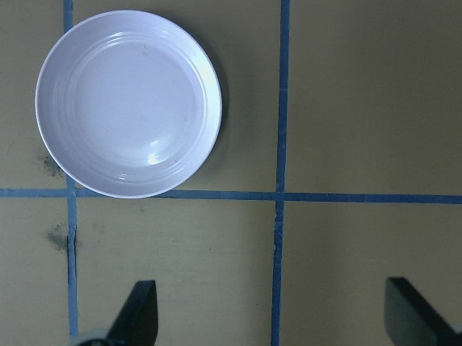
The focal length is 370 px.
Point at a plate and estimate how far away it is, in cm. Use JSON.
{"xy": [128, 103], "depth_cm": 42.0}
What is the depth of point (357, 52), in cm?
41.8
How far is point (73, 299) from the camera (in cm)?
44.2
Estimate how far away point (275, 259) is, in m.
0.44
